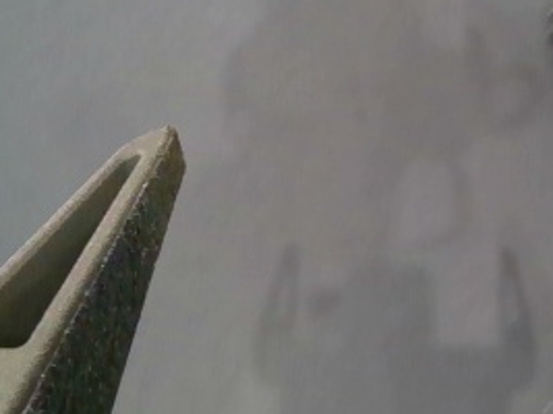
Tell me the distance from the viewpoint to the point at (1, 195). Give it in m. Somewhere near 0.360m.
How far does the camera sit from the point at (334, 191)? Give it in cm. It's about 33.6cm away.
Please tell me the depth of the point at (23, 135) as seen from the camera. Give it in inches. It's roughly 14.2in from the lens.
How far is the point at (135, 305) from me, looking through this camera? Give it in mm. It's 109mm away.
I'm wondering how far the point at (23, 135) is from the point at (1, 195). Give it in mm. About 32mm.
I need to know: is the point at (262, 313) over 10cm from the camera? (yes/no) Yes
